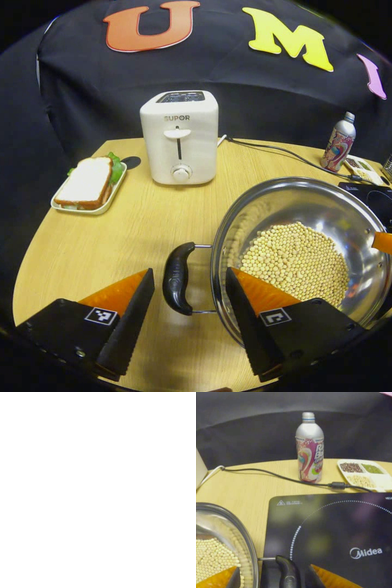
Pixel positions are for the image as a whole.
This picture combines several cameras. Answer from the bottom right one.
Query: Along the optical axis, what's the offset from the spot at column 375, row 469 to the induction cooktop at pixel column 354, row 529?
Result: -22 cm
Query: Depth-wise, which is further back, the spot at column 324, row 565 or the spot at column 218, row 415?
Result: The spot at column 218, row 415
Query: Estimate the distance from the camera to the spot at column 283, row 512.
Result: 23 cm
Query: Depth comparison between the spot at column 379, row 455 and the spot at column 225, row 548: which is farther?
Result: The spot at column 379, row 455
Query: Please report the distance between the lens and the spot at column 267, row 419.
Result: 51 cm
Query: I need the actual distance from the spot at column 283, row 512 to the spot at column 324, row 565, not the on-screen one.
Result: 12 cm
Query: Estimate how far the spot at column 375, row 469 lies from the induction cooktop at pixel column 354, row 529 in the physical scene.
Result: 32 cm
